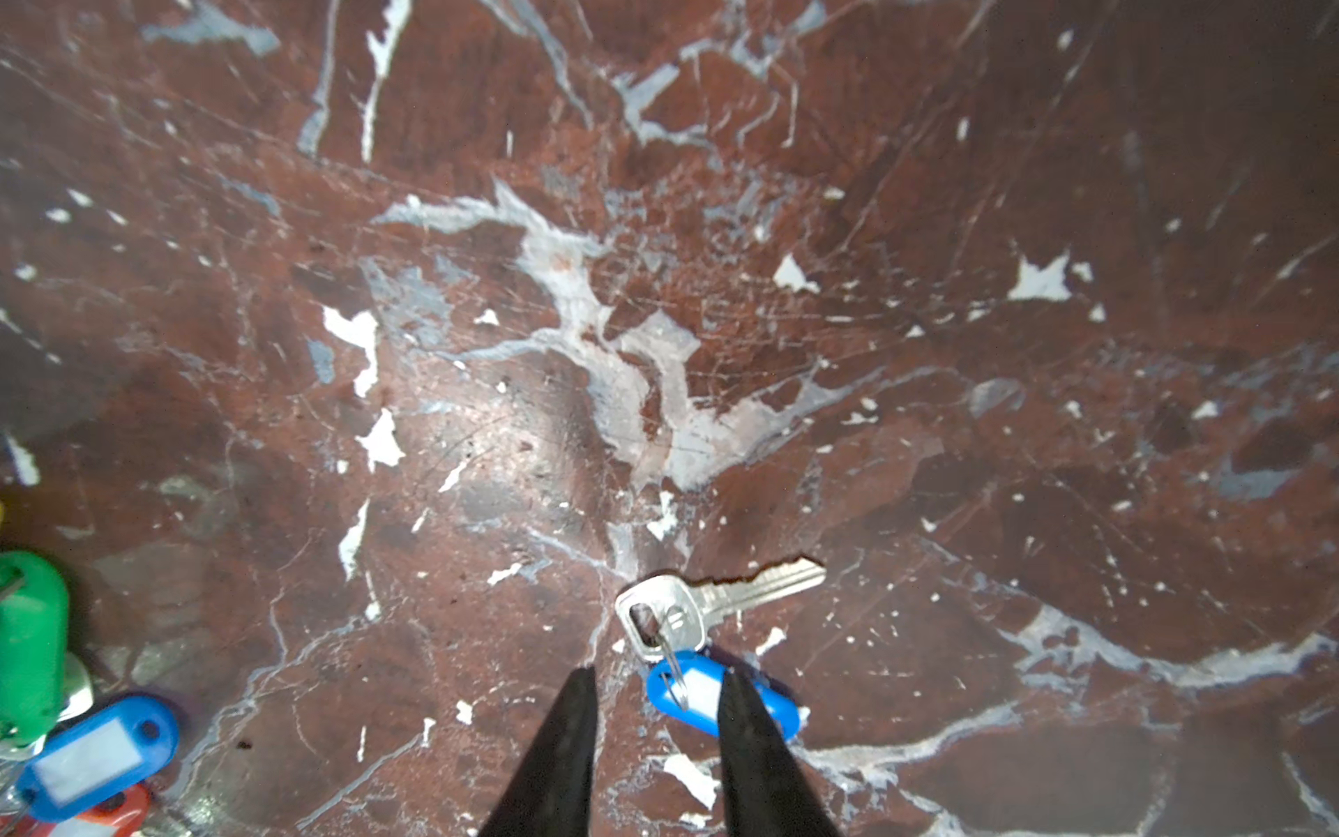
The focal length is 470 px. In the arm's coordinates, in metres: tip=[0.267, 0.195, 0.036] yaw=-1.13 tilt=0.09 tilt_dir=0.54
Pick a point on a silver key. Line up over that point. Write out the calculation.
Silver key: pixel (690, 608)
Spot straight below the gripper: (647, 587)
Offset right in the picture ~ 0.010 m
Offset up in the picture ~ -0.006 m
Picture right, in the arm's axes = (cos(yaw), sin(yaw)) = (cos(-1.13), sin(-1.13)) = (0.427, -0.904)
Picture up, in the arm's axes = (-sin(yaw), cos(yaw)) = (0.904, 0.427)
Move = offset right * picture right + offset up * picture up = 0.010 * (0.427, -0.904) + (-0.006) * (0.904, 0.427) = (-0.001, -0.012) m
Goal = tip + move = (0.267, 0.195) + (-0.001, -0.012) = (0.266, 0.183) m
Length of the move = sqrt((-0.001)**2 + (-0.012)**2) = 0.012 m
Lined up already (within 0.02 m)? 0.012 < 0.02, so yes
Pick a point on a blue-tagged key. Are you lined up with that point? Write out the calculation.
Blue-tagged key: pixel (685, 692)
Spot straight below the gripper: (647, 587)
Offset right in the picture ~ 0.010 m
Offset up in the picture ~ -0.032 m
Picture right, in the arm's axes = (cos(yaw), sin(yaw)) = (cos(-1.13), sin(-1.13)) = (0.427, -0.904)
Picture up, in the arm's axes = (-sin(yaw), cos(yaw)) = (0.904, 0.427)
Move = offset right * picture right + offset up * picture up = 0.010 * (0.427, -0.904) + (-0.032) * (0.904, 0.427) = (-0.025, -0.023) m
Goal = tip + move = (0.267, 0.195) + (-0.025, -0.023) = (0.242, 0.172) m
Length of the move = sqrt((-0.025)**2 + (-0.023)**2) = 0.034 m
Lined up (within 0.02 m)? 0.034 >= 0.02, so no
